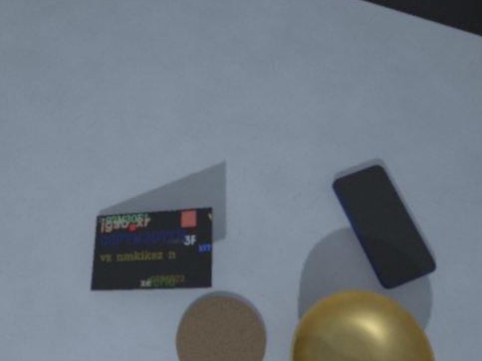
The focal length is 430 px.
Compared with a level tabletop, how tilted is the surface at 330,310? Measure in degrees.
52 deg
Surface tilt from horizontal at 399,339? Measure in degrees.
54 deg
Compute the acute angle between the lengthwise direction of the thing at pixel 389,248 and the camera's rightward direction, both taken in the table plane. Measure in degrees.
67 deg
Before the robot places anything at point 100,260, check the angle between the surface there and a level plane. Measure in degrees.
17 deg
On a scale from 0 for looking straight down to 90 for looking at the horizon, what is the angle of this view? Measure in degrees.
22 deg
